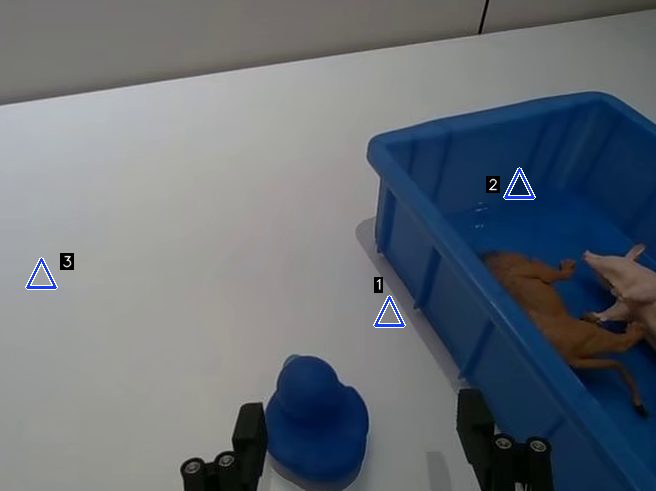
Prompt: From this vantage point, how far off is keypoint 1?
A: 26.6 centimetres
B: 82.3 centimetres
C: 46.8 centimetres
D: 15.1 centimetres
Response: A: 26.6 centimetres

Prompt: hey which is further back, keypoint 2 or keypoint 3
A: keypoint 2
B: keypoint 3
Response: A: keypoint 2

